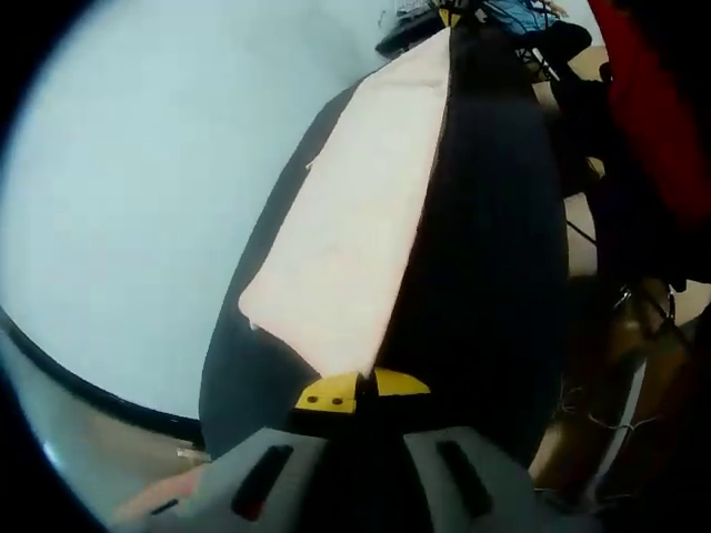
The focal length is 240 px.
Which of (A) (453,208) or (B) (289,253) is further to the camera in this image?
(B) (289,253)

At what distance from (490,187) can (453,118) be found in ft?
0.408

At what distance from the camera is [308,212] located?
36.8 cm

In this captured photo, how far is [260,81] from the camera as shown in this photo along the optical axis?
0.569 metres

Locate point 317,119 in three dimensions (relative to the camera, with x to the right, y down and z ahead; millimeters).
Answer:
(-161, -531, 715)

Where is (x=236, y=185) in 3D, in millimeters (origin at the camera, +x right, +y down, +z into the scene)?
(-372, -240, 596)

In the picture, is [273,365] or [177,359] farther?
[177,359]

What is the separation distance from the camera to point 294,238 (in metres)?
0.360

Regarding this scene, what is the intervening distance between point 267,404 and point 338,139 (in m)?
0.495

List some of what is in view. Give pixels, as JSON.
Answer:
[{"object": "table", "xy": [133, 200]}]

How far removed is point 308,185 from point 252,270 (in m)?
0.221

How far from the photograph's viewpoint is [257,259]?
0.491 m

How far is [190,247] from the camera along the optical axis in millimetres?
522

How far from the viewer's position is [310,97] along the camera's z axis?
714mm

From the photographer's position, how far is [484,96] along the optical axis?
0.212 meters

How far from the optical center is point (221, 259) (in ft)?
1.938

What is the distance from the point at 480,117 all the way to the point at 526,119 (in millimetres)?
58

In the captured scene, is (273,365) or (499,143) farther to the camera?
(273,365)
